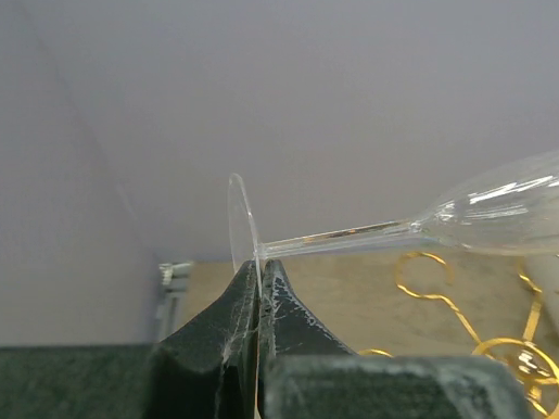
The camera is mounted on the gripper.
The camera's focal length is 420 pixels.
what is distance of point (x=81, y=41) to the camera
Give it in centimetres. Round it.
Answer: 50 centimetres
how far apart point (x=234, y=271) and point (x=180, y=313)
Give it in centimetres. Round it.
Answer: 12 centimetres
Tell me the distance from the viewpoint to point (x=180, y=313). Give it in centimetres. Round it.
Answer: 75 centimetres
Could you check if point (x=377, y=28) is closer to the camera than 20 centimetres?
Answer: no
camera to point (x=234, y=271) distance pls
Give it in centimetres. Round it.
Answer: 79 centimetres
Tell me the distance between the camera and point (x=229, y=277). Give it in centimetres. Round it.
Answer: 78 centimetres
what is distance of point (x=182, y=79) to the camera
Give it in centimetres. Round it.
Answer: 54 centimetres
need distance point (x=229, y=277) to point (x=81, y=41)
Give it in centimetres. Round it.
Answer: 45 centimetres
